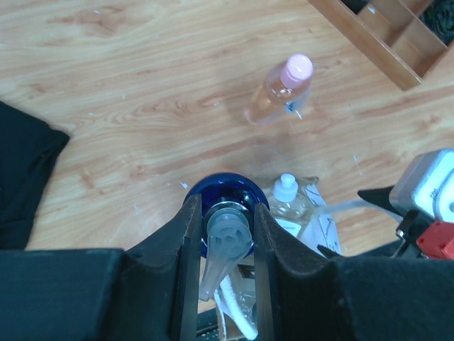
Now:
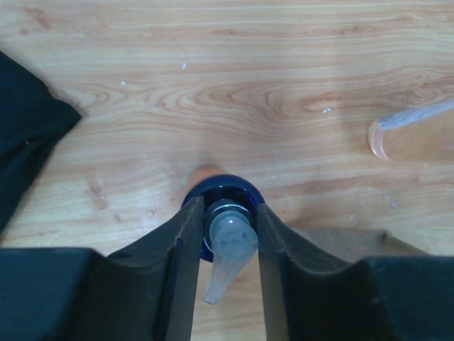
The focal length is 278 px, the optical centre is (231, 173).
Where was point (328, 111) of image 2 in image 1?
[217, 104]
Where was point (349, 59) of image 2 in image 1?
[224, 70]
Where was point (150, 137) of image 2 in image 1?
[112, 141]
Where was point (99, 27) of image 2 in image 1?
[71, 85]
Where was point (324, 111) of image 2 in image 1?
[214, 104]
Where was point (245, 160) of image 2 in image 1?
[171, 144]
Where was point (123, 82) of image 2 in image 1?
[90, 113]
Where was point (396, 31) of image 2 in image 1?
[250, 47]
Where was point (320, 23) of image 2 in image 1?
[201, 53]
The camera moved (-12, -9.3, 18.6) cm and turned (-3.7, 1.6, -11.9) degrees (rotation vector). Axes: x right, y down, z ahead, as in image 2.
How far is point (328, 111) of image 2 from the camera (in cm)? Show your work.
Same point in image 1: (217, 104)
Lens distortion: small
Corrected for the turn = (217, 104) rotated by (3.7, -1.6, 11.9) degrees = (226, 82)
Parallax in x = 226 - 328 = -102 px
Pixels from centre = 226 - 231 = -5 px
Depth = (focal length * move right - pixels from centre * move ahead) / parallax = (278 * (-12) - (-5) * 18.6) / (-102) = (-3336 - (-93)) / (-102) = -3243 / (-102) = 31.8 cm
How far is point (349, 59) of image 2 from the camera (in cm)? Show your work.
Same point in image 1: (224, 70)
Lens distortion: small
Corrected for the turn = (224, 70) rotated by (3.7, -1.6, 11.9) degrees = (240, 49)
Parallax in x = 240 - 349 = -109 px
Pixels from centre = 240 - 231 = 9 px
Depth = (focal length * move right - pixels from centre * move ahead) / parallax = (278 * (-12) - 9 * 18.6) / (-109) = (-3336 - 167.4) / (-109) = -3503.4 / (-109) = 32.1 cm
